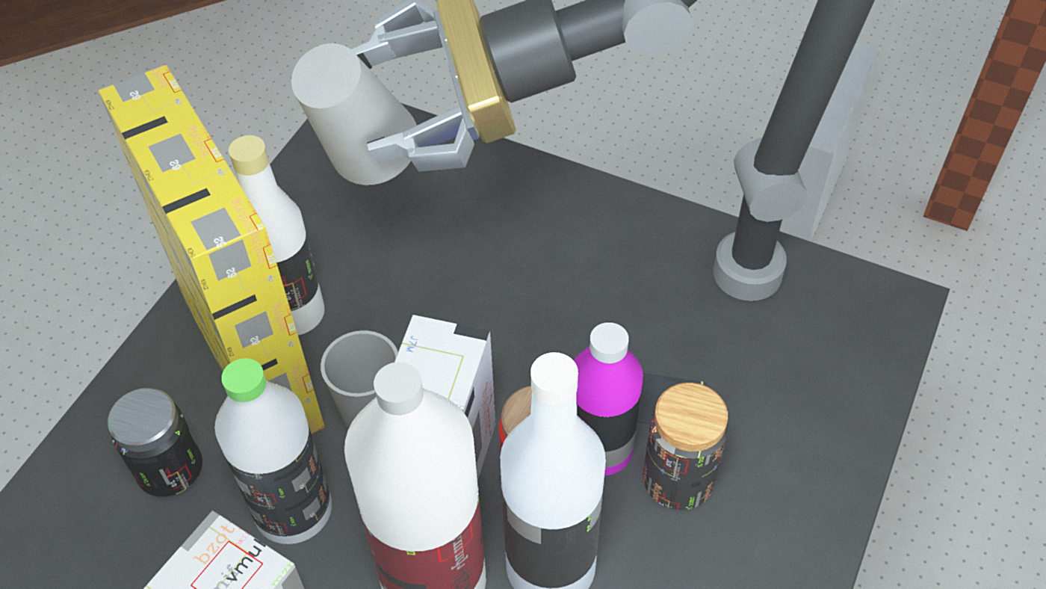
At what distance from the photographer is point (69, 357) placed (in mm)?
2254

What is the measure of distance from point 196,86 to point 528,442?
2.137 m

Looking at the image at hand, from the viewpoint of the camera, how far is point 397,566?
0.857 metres

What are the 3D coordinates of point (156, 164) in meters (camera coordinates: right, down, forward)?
(-0.277, -0.098, 0.875)

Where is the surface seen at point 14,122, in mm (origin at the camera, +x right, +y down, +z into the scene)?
(-1158, -391, 2640)

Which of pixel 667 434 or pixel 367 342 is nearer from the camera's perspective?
pixel 667 434

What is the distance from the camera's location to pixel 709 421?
0.932m

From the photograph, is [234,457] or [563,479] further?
[234,457]

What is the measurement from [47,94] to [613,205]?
1.933 meters

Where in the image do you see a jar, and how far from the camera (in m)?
(155, 442), 0.957 m

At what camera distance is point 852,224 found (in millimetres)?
2431

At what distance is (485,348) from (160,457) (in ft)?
0.954

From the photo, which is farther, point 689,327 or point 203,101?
point 203,101

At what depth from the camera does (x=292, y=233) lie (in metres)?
1.027

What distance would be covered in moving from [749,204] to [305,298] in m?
0.421

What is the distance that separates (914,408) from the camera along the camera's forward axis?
2163 millimetres

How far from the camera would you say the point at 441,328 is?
3.113 feet

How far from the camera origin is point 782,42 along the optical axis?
2.770 m
